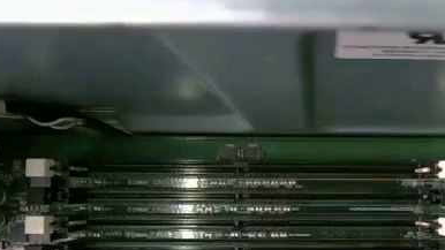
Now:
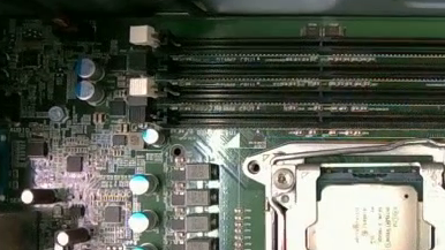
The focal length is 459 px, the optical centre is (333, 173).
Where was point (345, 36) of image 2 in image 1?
[263, 160]
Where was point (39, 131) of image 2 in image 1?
out of view
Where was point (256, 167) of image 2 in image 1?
out of view
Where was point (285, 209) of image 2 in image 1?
out of view
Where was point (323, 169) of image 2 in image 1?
out of view
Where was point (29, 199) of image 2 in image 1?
out of view
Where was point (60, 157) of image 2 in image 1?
out of view
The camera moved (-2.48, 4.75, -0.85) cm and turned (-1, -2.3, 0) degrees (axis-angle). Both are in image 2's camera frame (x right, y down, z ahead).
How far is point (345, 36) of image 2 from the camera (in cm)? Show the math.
In image 1: (263, 160)
Lens distortion: small
Without the rotation = (263, 160) rotated by (1, 2.3, 0) degrees = (282, 152)
Disparity in y = 152 - 36 = 116 px
Pixels from centre = 152 - 173 = -21 px
Depth = (focal length · move down - pixels from centre · move ahead) / disparity = (459 · 4.75 - (-21) · (-0.85)) / 116 = (2180.25 - 17.85) / 116 = 2162.4 / 116 = 18.6 cm
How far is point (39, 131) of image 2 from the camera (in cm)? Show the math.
In image 1: out of view, so can't triangulate
Depth by eye ≈ 18.9 cm
